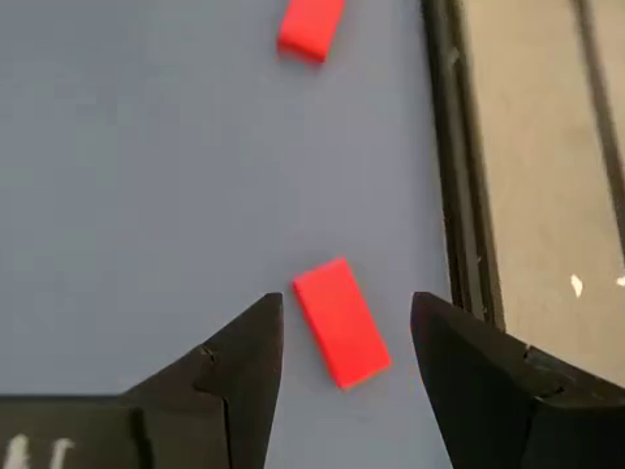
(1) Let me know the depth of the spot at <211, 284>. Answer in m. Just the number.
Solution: 0.21
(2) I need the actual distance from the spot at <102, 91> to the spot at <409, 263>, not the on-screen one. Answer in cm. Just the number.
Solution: 19
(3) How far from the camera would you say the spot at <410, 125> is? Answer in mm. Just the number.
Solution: 256
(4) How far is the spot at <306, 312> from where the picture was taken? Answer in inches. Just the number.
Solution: 8
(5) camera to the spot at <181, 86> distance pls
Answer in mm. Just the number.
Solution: 229
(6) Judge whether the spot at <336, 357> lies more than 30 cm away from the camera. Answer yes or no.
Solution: no
